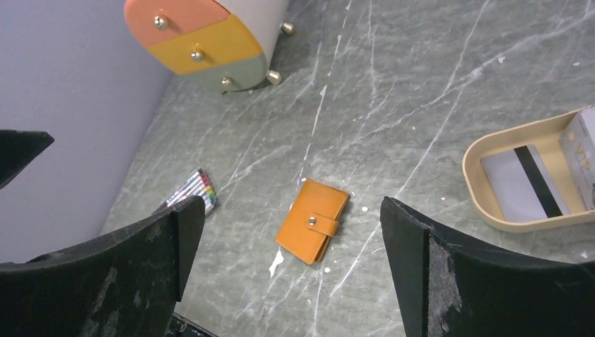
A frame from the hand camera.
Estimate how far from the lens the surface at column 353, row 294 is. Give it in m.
Looks like 0.375 meters.
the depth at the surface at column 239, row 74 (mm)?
570 millimeters or so.
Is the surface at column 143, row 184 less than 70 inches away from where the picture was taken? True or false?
True.
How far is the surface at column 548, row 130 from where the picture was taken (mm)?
The camera is 327 millimeters from the surface at column 548, row 130.
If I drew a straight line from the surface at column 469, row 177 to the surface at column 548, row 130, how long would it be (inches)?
Close to 3.9 inches.
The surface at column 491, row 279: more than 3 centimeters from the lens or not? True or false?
True.
